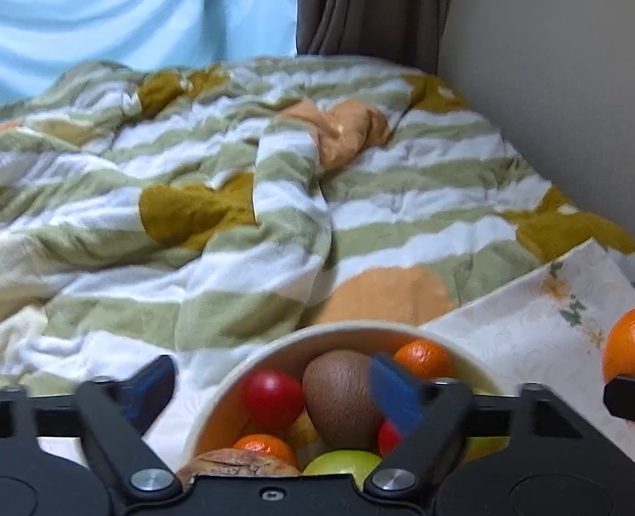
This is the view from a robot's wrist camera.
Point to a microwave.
no microwave visible

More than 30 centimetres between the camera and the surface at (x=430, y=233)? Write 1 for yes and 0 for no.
1

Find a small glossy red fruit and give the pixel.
(x=273, y=399)

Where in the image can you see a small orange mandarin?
(x=423, y=359)

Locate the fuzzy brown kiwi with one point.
(x=340, y=399)

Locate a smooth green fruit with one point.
(x=340, y=465)

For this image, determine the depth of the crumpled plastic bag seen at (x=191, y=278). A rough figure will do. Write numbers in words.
not found

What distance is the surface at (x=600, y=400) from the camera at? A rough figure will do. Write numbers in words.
twenty-five centimetres

